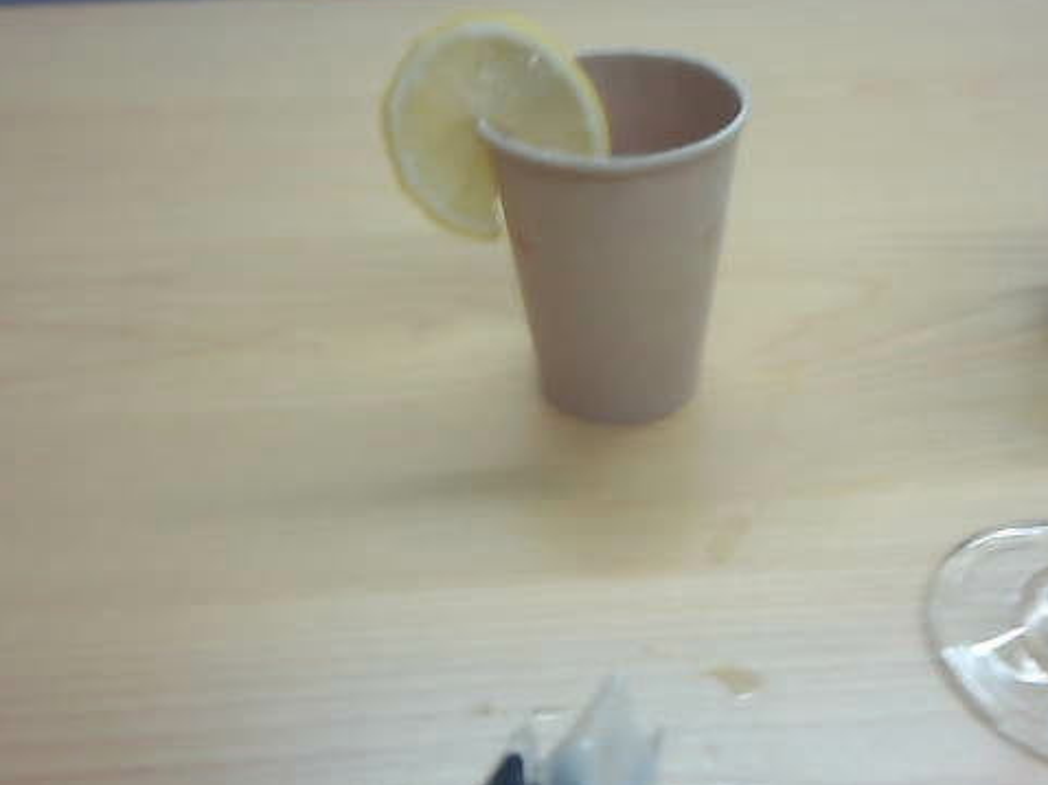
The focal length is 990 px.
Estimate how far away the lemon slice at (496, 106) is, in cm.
26.6
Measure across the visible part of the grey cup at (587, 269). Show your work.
True size ≈ 11.0 cm
Endpoints: (562, 407), (628, 52)
Size in pixels = √((628 - 562)² + (407 - 52)²) = 361 px
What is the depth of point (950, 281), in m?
0.372
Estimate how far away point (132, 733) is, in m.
0.229
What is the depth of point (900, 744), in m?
0.223
